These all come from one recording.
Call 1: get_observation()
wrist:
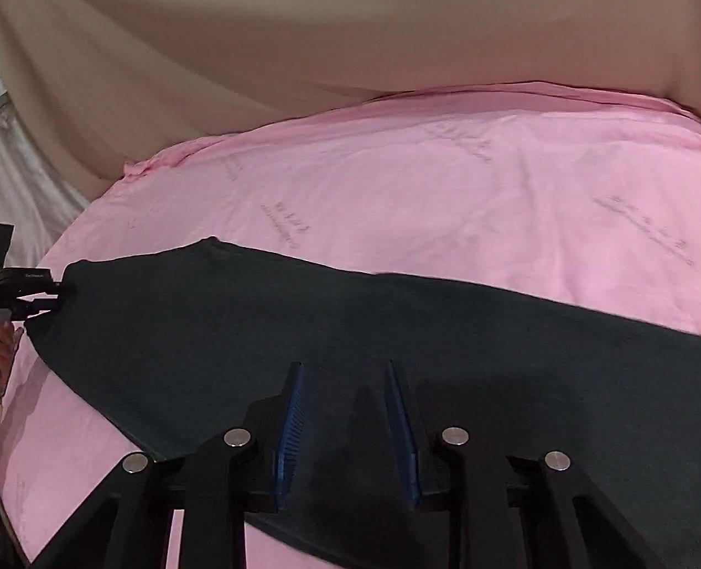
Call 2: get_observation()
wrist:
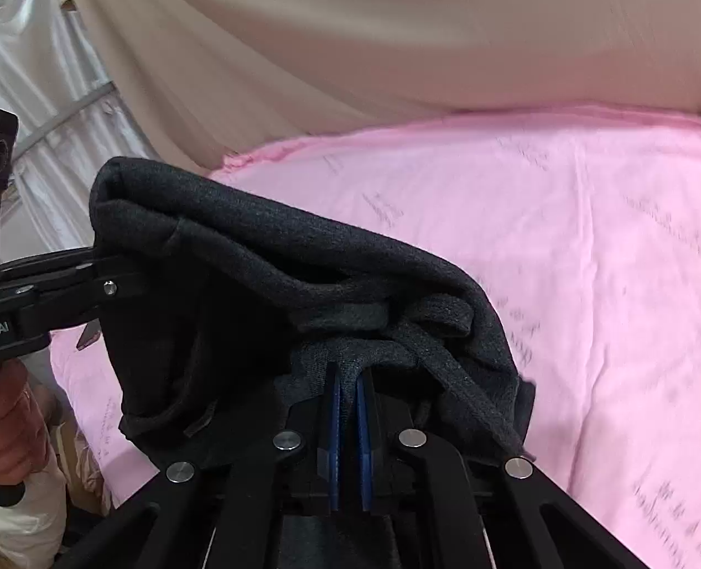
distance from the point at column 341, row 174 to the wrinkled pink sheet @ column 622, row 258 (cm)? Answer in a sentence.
Taking depth into account, the point at column 341, row 174 and the wrinkled pink sheet @ column 622, row 258 are 45.7 cm apart.

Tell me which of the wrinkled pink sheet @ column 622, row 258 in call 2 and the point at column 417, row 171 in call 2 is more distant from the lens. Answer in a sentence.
Checking the wrinkled pink sheet @ column 622, row 258 in call 2 against the point at column 417, row 171 in call 2, the farther from the camera turns out to be the point at column 417, row 171 in call 2.

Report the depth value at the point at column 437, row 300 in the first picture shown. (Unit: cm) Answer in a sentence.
The z-distance from the camera to the point at column 437, row 300 in the first picture shown is 22.7 cm.

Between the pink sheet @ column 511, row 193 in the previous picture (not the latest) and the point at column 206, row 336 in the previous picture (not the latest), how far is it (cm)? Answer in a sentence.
The Euclidean distance from the point at column 206, row 336 in the previous picture (not the latest) to the pink sheet @ column 511, row 193 in the previous picture (not the latest) measures 29.6 cm.

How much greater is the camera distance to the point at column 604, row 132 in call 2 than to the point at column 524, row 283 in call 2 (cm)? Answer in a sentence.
From the viewpoint, the point at column 604, row 132 in call 2 is farther than the point at column 524, row 283 in call 2 by approximately 7.5 cm.

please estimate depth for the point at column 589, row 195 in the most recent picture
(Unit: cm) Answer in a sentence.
Relative to the camera, the point at column 589, row 195 in the most recent picture sits at a depth of 29.6 cm.

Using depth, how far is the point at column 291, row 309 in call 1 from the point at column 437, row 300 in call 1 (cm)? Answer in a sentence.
A straight line from the point at column 291, row 309 in call 1 to the point at column 437, row 300 in call 1 would be 11.2 cm long.

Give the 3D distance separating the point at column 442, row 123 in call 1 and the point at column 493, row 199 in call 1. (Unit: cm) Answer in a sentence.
As the crow flies, the point at column 442, row 123 in call 1 to the point at column 493, row 199 in call 1 is 15.5 cm.

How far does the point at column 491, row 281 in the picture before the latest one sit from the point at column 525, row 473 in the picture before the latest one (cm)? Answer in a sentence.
The distance separating the point at column 525, row 473 in the picture before the latest one and the point at column 491, row 281 in the picture before the latest one is roughly 16.8 cm.

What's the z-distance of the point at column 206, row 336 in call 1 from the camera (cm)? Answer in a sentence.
The camera's distance to the point at column 206, row 336 in call 1 comes out to 27.2 cm.

